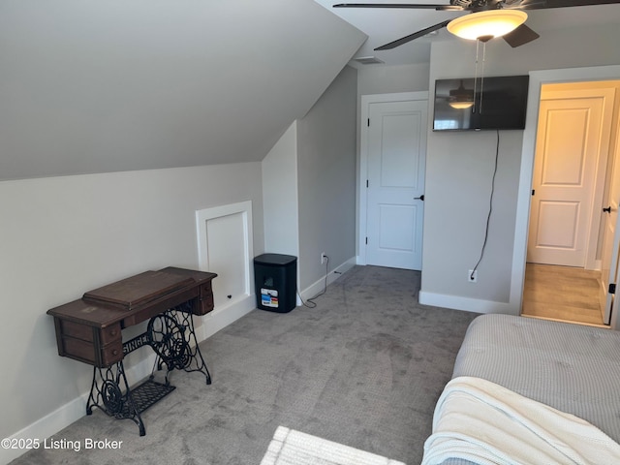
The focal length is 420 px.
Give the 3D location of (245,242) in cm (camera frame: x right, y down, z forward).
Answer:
(-58, 9, 381)

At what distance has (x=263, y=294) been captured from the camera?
12.8 ft

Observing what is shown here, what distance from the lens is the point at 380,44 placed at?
3594mm

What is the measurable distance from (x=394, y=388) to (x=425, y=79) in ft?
11.0

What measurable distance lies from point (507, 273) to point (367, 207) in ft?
6.36

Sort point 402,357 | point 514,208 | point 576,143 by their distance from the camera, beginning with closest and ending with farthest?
1. point 402,357
2. point 514,208
3. point 576,143

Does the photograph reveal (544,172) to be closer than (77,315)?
No

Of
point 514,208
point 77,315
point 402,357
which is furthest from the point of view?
point 514,208

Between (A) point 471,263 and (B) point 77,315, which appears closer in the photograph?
(B) point 77,315

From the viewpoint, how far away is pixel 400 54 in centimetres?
413

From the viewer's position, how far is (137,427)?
230cm

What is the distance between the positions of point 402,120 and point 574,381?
3.66m

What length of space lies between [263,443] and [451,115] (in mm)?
2848

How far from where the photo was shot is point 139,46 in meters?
1.91

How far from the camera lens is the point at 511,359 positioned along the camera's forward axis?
1873mm

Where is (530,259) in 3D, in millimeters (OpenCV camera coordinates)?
(2827, 342, 5441)

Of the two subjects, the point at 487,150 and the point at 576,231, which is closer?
the point at 487,150

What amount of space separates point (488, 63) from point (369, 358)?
8.35 ft

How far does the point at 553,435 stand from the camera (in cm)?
136

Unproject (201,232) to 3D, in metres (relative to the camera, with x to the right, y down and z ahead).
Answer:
(-0.84, 0.00, 3.25)

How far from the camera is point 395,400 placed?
8.29ft

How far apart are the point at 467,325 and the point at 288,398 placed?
180 centimetres

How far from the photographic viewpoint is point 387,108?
4883 millimetres
